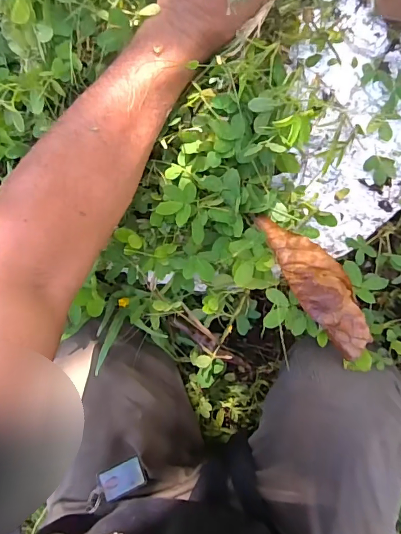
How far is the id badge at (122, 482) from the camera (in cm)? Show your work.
Endpoints: (102, 490), (143, 469)
Physical span ~ 5.7 cm
Span in pixels = sqrt((143 - 102)**2 + (490 - 469)**2) = 46 px
Focal length ~ 420 px
Distance from the camera = focal length * physical span / span in pixels = 420 * 5.7 / 46 = 52.0 cm
